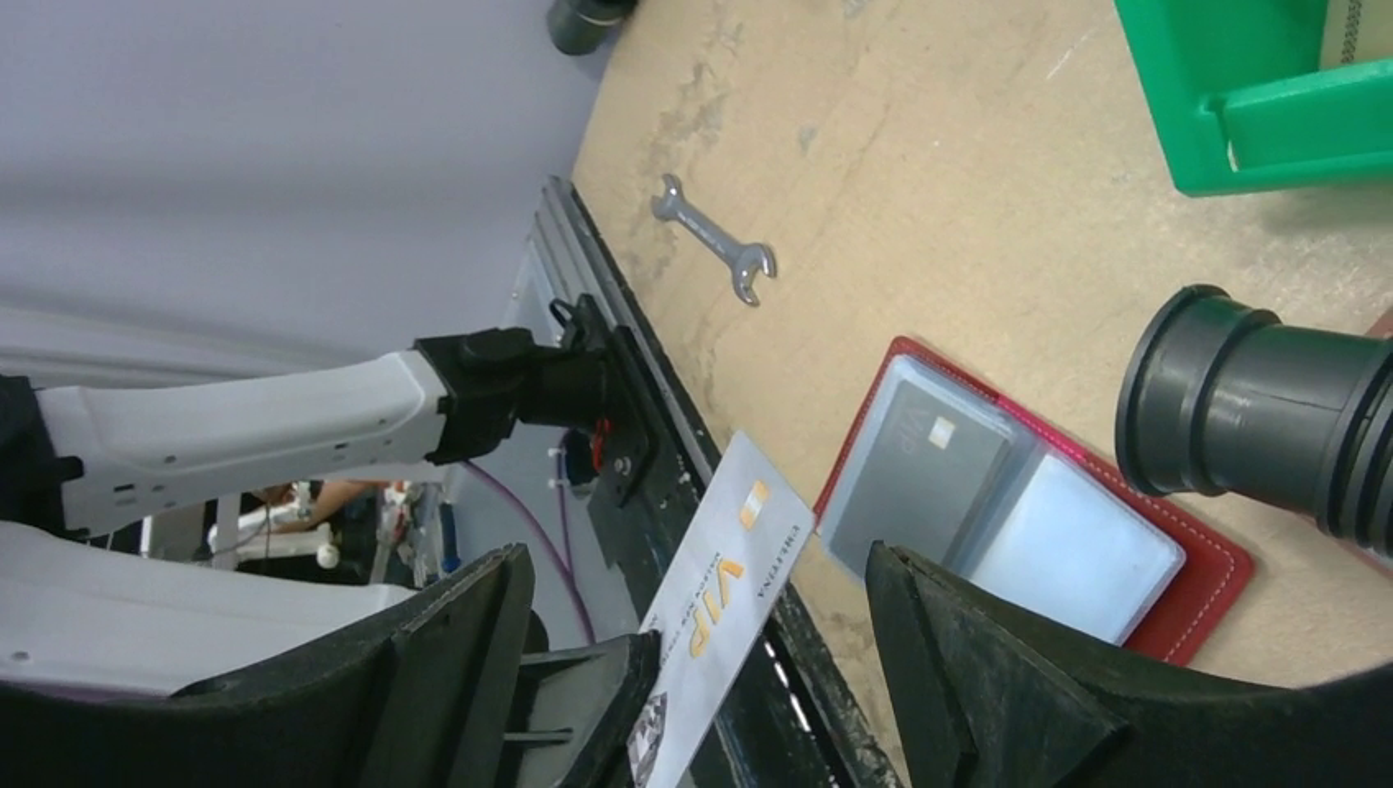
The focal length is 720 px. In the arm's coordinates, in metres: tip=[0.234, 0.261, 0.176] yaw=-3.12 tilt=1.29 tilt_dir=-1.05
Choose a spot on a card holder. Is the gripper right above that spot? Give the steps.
Card holder: at (1201, 590)
Where the gripper would land: (1103, 579)
Error right in the image ≈ 0.024 m
Error up in the image ≈ -0.004 m
Image right, in the arm's axes = (cos(yaw), sin(yaw)) = (cos(-3.12), sin(-3.12)) = (-1.000, -0.022)
Image up, in the arm's axes = (-sin(yaw), cos(yaw)) = (0.022, -1.000)
Move = error right · image right + error up · image up = 0.024 · (-1.000, -0.022) + (-0.004) · (0.022, -1.000) = (-0.024, 0.003) m
New position = tip + move = (0.234, 0.261) + (-0.024, 0.003) = (0.210, 0.264) m
Length of the move = √((-0.024)² + 0.003²) = 0.024 m
Lined up (within 0.02 m)? 0.024 ≥ 0.02, so no
